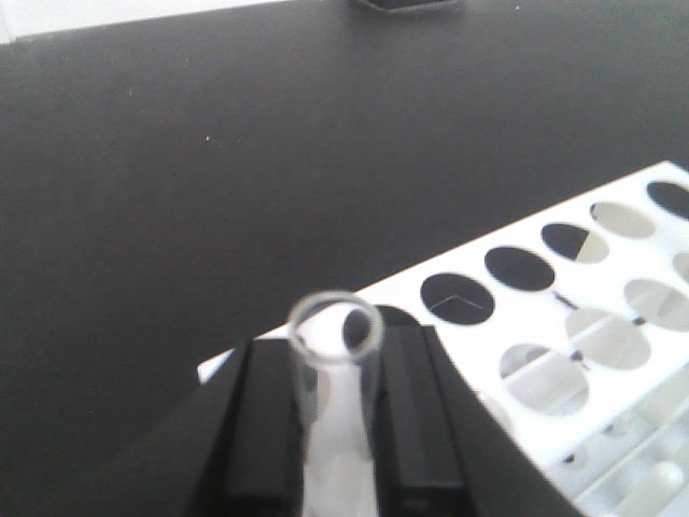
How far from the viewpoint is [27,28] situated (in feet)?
1.83

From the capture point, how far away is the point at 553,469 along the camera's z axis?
21.9cm

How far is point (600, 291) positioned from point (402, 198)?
0.21m

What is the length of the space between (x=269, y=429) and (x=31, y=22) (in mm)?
618

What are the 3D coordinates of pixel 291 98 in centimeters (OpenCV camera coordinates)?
(-3.8, -12.6, 48.9)

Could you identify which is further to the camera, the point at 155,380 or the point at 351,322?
the point at 155,380

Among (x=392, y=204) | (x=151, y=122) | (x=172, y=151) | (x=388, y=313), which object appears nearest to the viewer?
(x=388, y=313)

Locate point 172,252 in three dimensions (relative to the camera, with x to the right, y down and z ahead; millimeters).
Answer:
(-97, 11, 322)

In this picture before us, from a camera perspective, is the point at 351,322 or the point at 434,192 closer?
the point at 351,322

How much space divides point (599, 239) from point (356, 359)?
0.465ft

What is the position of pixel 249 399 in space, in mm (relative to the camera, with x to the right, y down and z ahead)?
(-14, 28, 90)

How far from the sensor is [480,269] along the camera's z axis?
0.18 meters

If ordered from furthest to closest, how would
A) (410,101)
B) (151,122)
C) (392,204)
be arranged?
(410,101) > (151,122) > (392,204)

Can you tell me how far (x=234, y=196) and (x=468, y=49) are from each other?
1.214 ft

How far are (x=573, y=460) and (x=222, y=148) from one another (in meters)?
0.31

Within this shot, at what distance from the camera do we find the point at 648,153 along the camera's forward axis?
0.44 metres

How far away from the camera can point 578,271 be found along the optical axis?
0.18m

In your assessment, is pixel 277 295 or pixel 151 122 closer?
pixel 277 295

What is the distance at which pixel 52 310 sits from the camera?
282 millimetres

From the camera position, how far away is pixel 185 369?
25.7cm

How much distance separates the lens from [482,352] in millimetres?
155

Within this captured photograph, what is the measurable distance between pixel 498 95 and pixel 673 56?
0.850 feet

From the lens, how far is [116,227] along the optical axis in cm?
33.7
